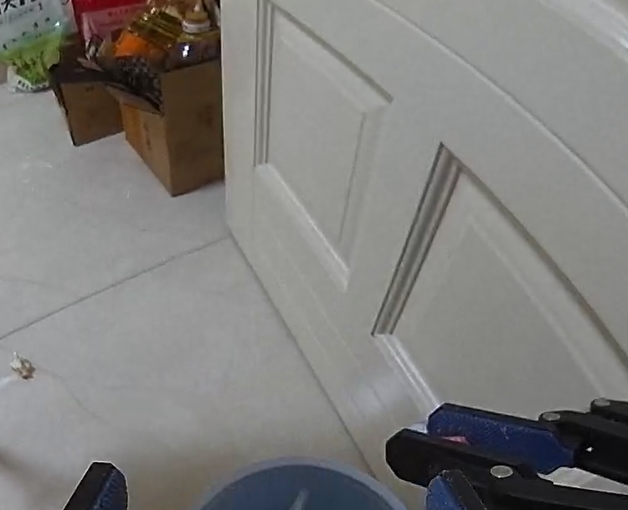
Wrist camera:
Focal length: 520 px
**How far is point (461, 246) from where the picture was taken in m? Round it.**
It's roughly 0.39 m from the lens.

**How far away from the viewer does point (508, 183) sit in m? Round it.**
0.31 m, roughly.

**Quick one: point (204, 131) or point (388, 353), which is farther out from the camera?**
Point (204, 131) lies farther out.

